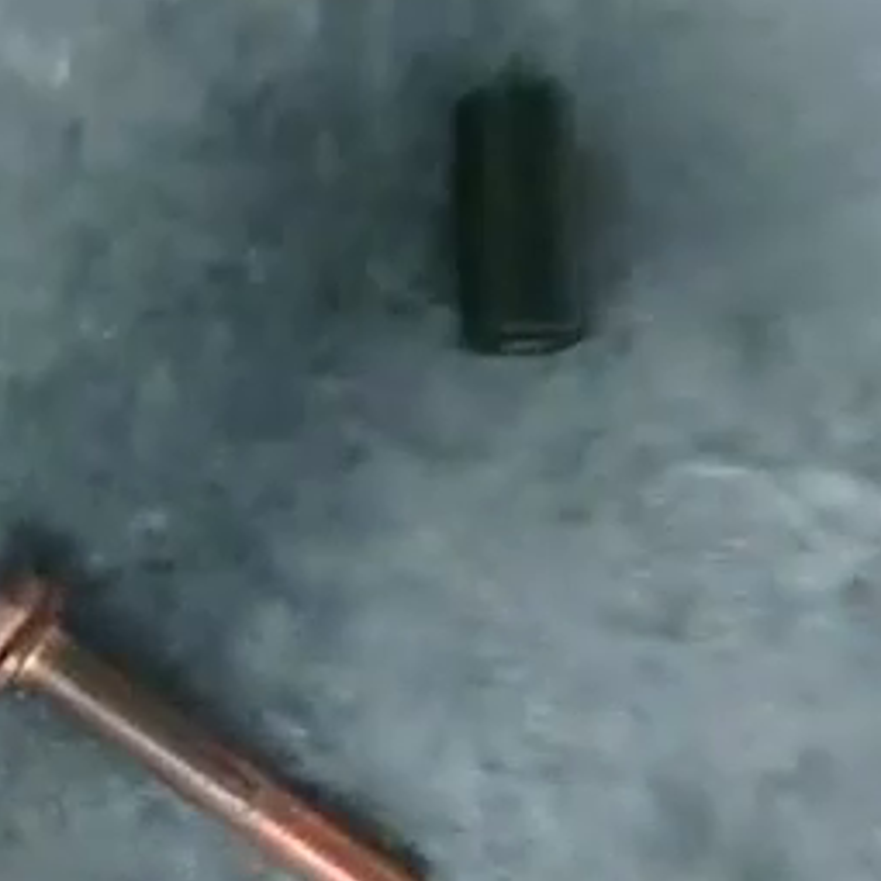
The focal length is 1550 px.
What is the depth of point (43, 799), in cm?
20.9
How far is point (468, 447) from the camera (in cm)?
22.2
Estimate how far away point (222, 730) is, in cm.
21.4
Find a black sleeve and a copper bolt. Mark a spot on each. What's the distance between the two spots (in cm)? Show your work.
Black sleeve: at (513, 219), depth ≈ 21.0 cm
Copper bolt: at (188, 754), depth ≈ 20.5 cm
Gap in the image plane ≈ 8.4 cm
Depth gap = 21.0 − 20.5 = 0.5 cm
Straight-line distance = √(gap in the image plane² + depth gap²) = √(8.4² + 0.5²) = 8.4 cm
